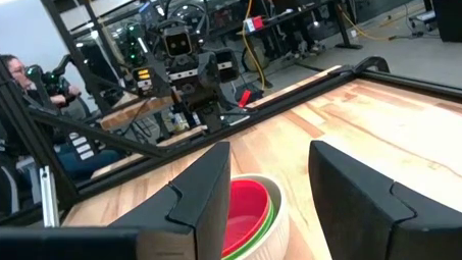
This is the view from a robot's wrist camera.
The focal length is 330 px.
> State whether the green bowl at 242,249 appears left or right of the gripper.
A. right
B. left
B. left
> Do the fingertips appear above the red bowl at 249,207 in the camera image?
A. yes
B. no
A. yes
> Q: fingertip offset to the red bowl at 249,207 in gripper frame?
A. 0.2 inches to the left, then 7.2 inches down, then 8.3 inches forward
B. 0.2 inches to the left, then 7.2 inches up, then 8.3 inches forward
A. 0.2 inches to the left, then 7.2 inches down, then 8.3 inches forward
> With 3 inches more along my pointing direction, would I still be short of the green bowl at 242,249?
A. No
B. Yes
B. Yes
